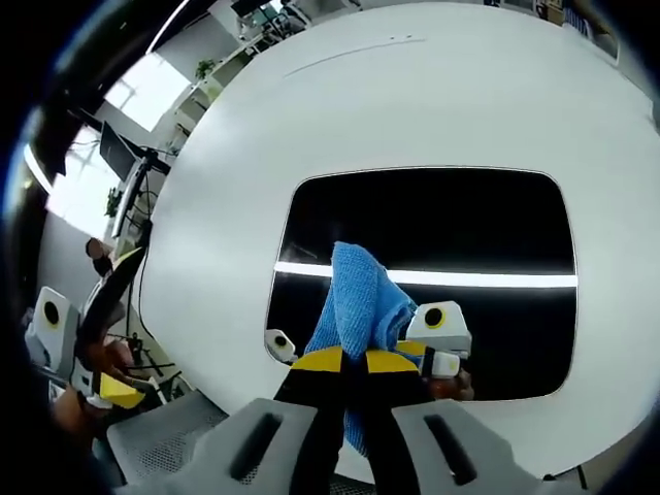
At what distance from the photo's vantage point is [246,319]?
18.1 centimetres

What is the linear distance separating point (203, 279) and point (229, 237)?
66mm

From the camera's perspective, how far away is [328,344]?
0.365ft

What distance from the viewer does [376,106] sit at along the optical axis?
20.0 cm

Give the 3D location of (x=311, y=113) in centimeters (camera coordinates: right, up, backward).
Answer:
(-4.1, 17.9, -24.1)

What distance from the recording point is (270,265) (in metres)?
0.19

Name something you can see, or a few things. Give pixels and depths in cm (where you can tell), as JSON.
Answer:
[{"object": "mirror", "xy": [464, 222]}, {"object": "blue cloth", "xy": [359, 299], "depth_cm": 11.2}]

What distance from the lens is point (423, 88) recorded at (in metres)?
0.18

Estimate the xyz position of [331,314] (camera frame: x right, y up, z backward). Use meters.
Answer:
(-0.007, -0.036, -0.119)

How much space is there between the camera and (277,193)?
21.3 centimetres

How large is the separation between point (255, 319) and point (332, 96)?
0.29 meters

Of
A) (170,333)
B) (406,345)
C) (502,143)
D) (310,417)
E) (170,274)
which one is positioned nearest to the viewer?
(310,417)

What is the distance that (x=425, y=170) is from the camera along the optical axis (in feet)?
0.49

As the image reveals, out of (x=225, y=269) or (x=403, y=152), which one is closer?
(x=403, y=152)

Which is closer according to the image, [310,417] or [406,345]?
[310,417]

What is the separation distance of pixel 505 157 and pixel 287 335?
8.99 inches

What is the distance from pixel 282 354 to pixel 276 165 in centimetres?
19.9

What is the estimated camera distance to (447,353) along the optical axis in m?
0.11
